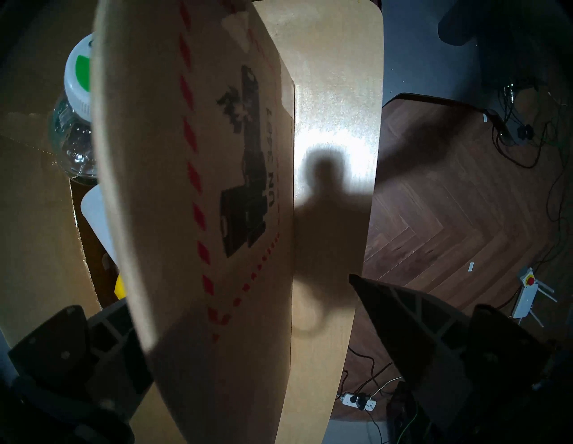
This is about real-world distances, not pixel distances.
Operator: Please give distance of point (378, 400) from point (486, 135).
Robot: 160.2 centimetres
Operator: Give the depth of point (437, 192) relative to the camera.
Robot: 86.3 centimetres
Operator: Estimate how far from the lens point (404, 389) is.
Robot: 109.9 centimetres
